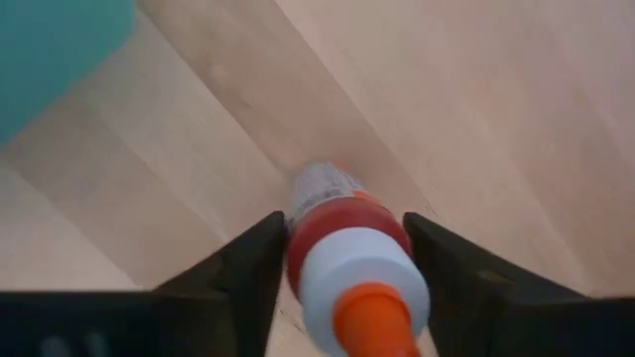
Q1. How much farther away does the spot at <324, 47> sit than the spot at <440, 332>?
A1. 6.2 cm

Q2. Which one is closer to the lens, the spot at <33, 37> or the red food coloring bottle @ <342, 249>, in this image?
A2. The red food coloring bottle @ <342, 249>

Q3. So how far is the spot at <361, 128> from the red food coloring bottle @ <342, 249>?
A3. 9.5 cm

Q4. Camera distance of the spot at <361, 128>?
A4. 15.6 cm

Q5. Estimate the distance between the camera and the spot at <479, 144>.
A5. 16.1 cm

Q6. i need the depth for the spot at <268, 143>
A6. 15.4 cm

